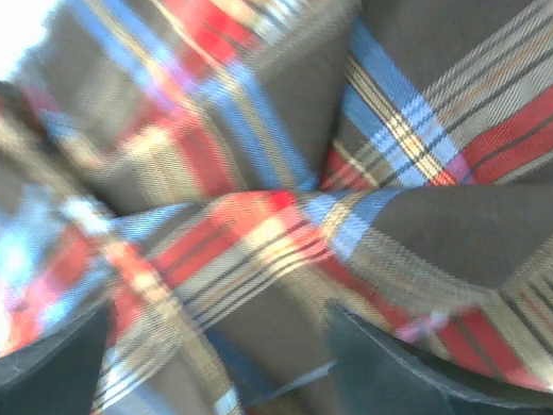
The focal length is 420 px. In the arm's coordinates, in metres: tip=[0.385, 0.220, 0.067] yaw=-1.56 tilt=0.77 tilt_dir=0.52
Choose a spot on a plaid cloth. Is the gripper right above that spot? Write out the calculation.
Plaid cloth: at (227, 166)
Going straight down, the gripper lands at: (247, 292)
Offset right in the picture ≈ -0.011 m
Offset up in the picture ≈ 0.051 m
Picture right, in the arm's axes = (cos(yaw), sin(yaw)) = (cos(-1.56), sin(-1.56)) = (0.011, -1.000)
Picture up, in the arm's axes = (-sin(yaw), cos(yaw)) = (1.000, 0.011)
Move = offset right * picture right + offset up * picture up = -0.011 * (0.011, -1.000) + 0.051 * (1.000, 0.011) = (0.051, 0.012) m
Target = tip + move = (0.385, 0.220) + (0.051, 0.012) = (0.436, 0.232) m
Distance to move = sqrt(0.051^2 + 0.012^2) = 0.052 m
Lined up (within 0.02 m)? 0.052 >= 0.02, so no
